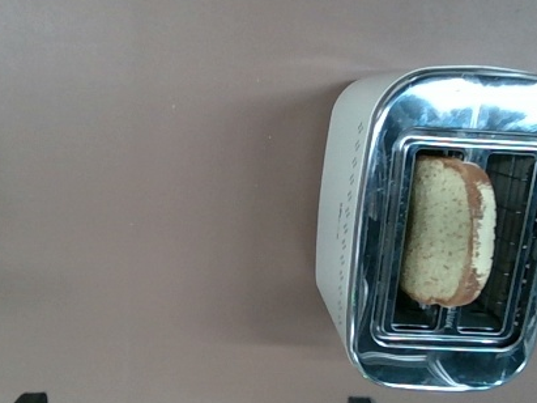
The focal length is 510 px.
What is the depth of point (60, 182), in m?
0.54
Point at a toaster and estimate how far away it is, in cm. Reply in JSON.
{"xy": [357, 221], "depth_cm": 37.5}
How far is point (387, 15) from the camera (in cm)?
50.1
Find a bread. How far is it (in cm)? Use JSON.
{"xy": [443, 236], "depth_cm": 34.9}
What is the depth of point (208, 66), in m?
0.51
